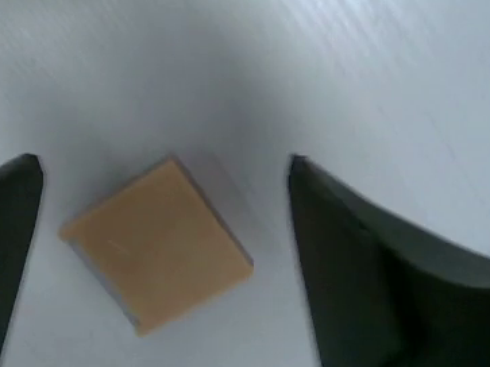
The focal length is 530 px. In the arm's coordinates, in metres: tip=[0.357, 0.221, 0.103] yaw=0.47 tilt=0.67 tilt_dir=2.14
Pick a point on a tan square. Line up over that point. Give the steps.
Tan square: pixel (157, 242)
Spot straight below the gripper: (188, 101)
Error right in the picture ≈ -0.014 m
Error up in the picture ≈ -0.066 m
Picture right, in the arm's axes = (cos(yaw), sin(yaw)) = (cos(0.47), sin(0.47)) = (0.892, 0.453)
Picture up, in the arm's axes = (-sin(yaw), cos(yaw)) = (-0.453, 0.892)
Move = error right * picture right + error up * picture up = -0.014 * (0.892, 0.453) + (-0.066) * (-0.453, 0.892) = (0.017, -0.065) m
New position = tip + move = (0.357, 0.221) + (0.017, -0.065) = (0.374, 0.156) m
Length of the move = sqrt(0.017^2 + (-0.065)^2) = 0.067 m
Lined up already (within 0.02 m)? 0.067 >= 0.02, so no
